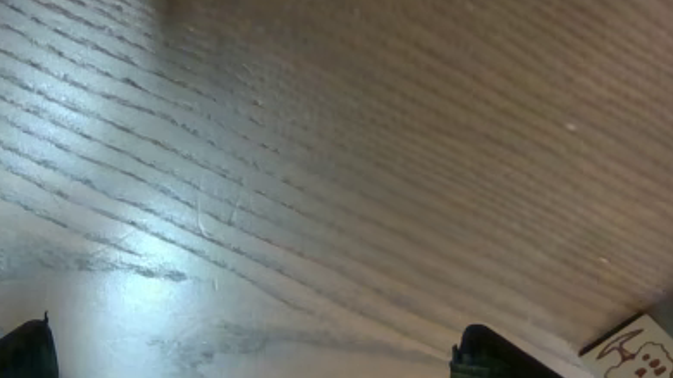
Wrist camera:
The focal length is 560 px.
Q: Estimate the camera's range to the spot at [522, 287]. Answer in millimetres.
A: 215 mm.
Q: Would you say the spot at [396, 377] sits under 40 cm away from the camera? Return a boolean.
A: True
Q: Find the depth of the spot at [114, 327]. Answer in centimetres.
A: 18.7 cm.
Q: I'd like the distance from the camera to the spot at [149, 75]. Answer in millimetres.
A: 149 mm.
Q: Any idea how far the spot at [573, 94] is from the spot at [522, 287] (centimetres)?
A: 7.3 cm.
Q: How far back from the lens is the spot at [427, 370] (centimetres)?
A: 22.7 cm.
